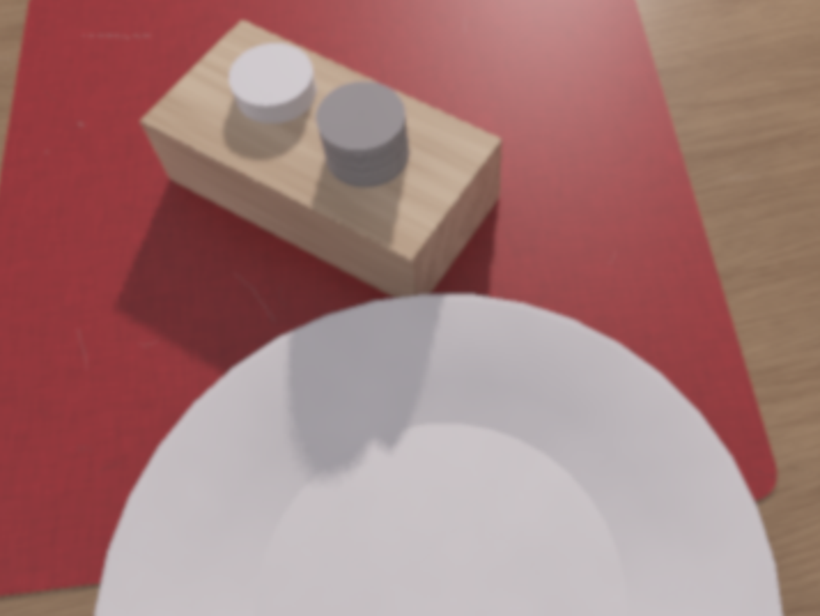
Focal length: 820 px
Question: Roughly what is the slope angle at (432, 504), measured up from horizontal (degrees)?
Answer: 0 deg

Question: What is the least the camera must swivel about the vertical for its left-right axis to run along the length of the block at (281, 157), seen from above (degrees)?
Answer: 33 deg

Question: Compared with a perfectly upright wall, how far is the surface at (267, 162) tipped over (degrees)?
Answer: 90 deg

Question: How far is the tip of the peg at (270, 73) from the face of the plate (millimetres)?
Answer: 12 mm

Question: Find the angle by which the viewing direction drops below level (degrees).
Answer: 60 deg

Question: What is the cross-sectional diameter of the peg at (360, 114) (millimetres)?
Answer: 39 mm

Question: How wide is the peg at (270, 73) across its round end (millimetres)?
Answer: 39 mm

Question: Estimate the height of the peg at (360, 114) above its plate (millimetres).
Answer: 26 mm

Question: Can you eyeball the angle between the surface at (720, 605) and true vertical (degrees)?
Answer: 68 deg

